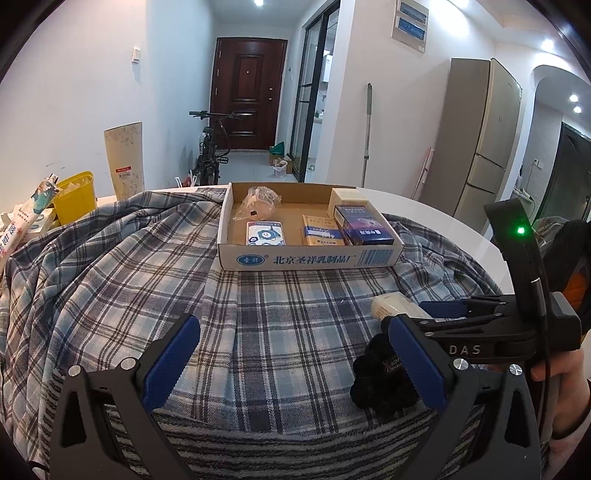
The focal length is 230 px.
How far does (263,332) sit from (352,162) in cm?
156.8

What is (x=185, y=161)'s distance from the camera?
2197mm

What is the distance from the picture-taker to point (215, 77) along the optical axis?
2852 mm

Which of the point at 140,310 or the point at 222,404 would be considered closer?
the point at 222,404

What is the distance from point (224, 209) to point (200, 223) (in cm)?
7.1

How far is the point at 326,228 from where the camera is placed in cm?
32.3

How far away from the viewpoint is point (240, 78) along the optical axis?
2.982 m

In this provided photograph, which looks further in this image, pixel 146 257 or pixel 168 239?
pixel 168 239

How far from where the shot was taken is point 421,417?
12.0 centimetres

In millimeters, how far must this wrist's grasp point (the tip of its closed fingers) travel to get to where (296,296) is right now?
117

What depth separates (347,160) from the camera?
4.963 ft

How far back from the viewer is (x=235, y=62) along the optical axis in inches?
108.71

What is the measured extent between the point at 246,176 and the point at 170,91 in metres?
1.496

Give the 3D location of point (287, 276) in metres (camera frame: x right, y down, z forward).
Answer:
(-0.009, 0.033, 0.271)

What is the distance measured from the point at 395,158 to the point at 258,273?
1709mm

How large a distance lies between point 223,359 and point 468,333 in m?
0.186

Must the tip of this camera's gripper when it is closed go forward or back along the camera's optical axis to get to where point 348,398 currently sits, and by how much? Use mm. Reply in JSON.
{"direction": "forward", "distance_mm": 24}

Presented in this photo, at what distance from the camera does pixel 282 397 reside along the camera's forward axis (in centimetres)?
15.1

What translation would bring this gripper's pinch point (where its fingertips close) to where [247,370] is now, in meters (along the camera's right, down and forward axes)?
(-0.039, 0.066, 0.037)

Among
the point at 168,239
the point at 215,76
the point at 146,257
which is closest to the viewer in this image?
the point at 146,257

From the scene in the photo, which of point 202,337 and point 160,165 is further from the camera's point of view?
point 160,165

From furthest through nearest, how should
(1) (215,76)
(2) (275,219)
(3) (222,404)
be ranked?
(1) (215,76) > (2) (275,219) > (3) (222,404)

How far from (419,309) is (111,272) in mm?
362

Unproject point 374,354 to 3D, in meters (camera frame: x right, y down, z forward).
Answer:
(0.059, 0.078, 0.149)

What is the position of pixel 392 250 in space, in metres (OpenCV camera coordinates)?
(0.130, 0.002, 0.285)

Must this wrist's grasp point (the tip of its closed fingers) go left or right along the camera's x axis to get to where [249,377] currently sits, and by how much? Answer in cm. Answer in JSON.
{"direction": "left", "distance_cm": 3.7}

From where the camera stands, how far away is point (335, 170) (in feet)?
5.071
